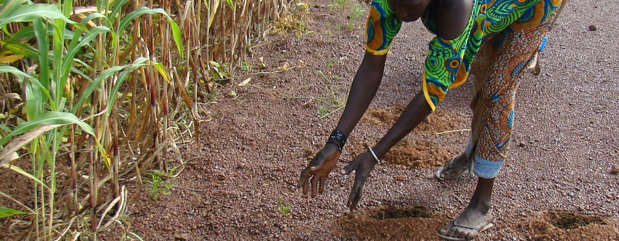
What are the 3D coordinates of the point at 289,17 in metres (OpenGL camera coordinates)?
(-0.13, 0.69, -4.26)

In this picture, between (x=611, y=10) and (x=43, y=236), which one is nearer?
(x=43, y=236)

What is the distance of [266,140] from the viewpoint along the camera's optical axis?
2.88 meters

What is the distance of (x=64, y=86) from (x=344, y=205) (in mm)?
1128

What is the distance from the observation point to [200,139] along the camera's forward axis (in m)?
2.84

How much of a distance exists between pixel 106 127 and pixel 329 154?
685mm

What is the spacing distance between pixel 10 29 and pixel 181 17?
57cm

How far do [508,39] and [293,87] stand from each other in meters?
1.62

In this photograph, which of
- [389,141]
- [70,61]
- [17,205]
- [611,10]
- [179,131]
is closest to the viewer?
[70,61]

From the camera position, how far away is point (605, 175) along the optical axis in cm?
260

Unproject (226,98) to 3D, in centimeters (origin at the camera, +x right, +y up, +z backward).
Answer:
(-42, 11, -328)

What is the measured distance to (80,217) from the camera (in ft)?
6.70

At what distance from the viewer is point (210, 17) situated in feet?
8.43

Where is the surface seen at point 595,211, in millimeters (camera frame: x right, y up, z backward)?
(1101, -353, -2356)

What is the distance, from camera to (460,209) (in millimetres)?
2395

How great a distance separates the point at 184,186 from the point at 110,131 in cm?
44

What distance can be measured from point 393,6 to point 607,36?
3195mm

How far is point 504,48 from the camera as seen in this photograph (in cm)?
201

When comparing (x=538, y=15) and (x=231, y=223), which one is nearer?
(x=538, y=15)

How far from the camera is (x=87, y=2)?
2.42 m

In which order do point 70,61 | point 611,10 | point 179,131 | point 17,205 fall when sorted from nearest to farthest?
point 70,61, point 17,205, point 179,131, point 611,10

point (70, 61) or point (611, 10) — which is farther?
point (611, 10)

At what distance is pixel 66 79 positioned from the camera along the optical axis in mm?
1579
